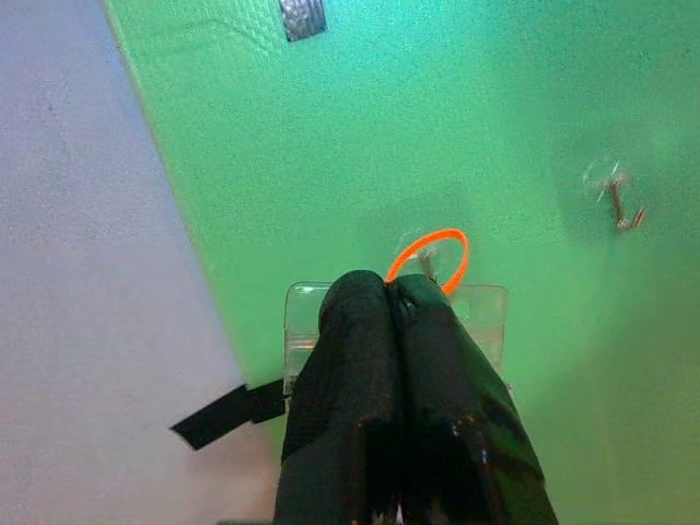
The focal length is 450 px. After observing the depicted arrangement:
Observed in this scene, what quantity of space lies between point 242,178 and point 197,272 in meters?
0.05

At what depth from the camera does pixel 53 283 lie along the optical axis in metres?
0.19

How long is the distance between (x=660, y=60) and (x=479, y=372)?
221mm

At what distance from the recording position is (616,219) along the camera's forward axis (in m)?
0.22

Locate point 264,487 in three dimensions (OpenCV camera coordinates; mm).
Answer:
(-44, 112, 220)

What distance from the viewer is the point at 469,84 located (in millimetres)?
198

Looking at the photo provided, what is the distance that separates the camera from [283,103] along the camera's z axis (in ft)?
0.62

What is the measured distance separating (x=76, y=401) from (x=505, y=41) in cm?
25.4

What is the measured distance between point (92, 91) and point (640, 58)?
0.802ft

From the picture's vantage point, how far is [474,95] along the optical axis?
19.9 centimetres

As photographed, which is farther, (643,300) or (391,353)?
(643,300)

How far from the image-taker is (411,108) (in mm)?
196

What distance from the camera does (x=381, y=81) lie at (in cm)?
19.3

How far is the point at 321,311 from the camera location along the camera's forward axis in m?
0.09

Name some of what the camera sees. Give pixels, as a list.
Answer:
- clear flat tag (482, 312)
- orange ring (433, 253)

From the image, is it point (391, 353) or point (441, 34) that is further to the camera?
point (441, 34)

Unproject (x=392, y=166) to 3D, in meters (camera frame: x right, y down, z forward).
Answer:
(0.017, -0.042, 0.199)
